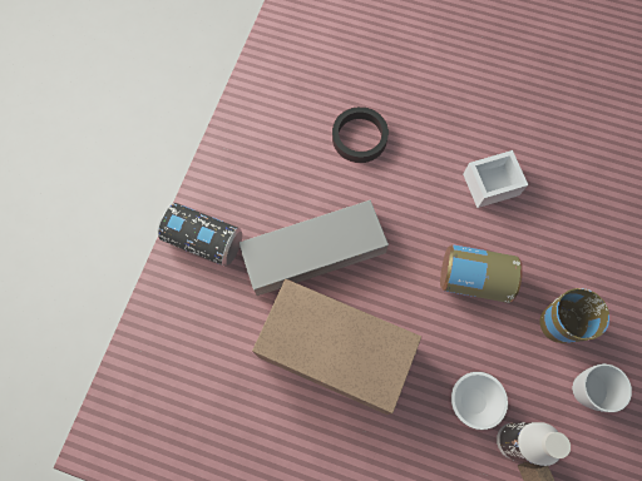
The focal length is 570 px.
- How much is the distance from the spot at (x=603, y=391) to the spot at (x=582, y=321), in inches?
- 4.3 inches
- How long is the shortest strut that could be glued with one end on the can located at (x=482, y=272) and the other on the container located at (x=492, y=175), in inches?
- 3.4 inches
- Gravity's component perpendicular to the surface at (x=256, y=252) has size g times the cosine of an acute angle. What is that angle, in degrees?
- 0 deg
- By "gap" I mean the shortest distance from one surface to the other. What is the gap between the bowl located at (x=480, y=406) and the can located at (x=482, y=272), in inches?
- 4.5 inches
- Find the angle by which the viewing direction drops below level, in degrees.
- 72 deg
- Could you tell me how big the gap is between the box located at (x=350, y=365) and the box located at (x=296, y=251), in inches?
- 0.4 inches
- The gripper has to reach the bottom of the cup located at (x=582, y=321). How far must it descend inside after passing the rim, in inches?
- 3.4 inches
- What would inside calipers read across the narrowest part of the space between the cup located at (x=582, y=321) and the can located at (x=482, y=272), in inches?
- 2.0 inches
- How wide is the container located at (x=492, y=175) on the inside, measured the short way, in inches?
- 2.0 inches
